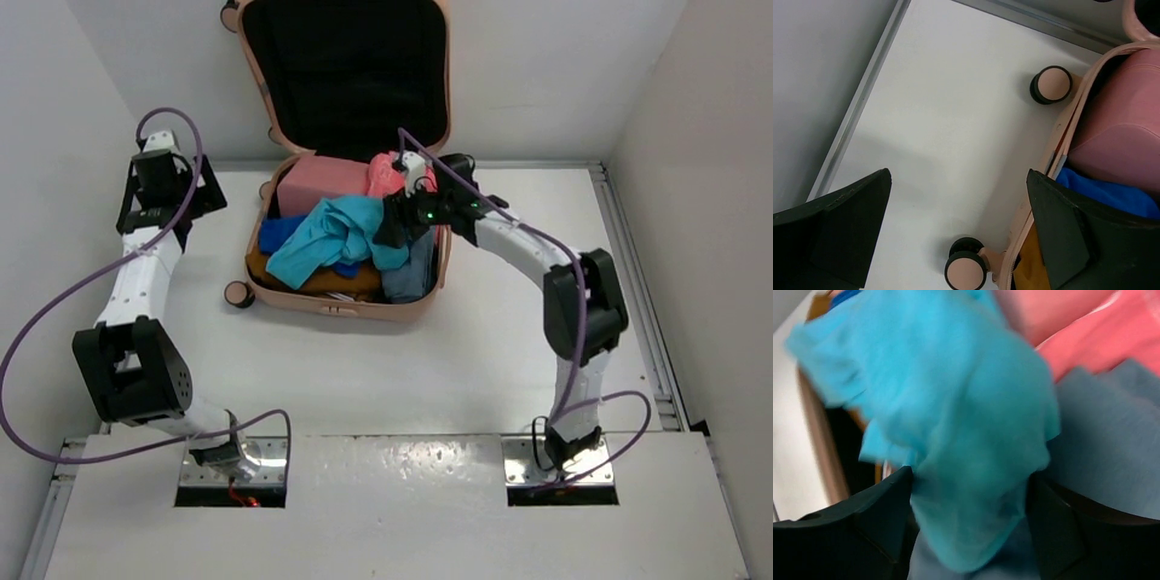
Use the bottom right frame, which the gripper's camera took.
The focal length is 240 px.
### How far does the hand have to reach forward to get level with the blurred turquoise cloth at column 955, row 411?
Approx. 0.5 cm.

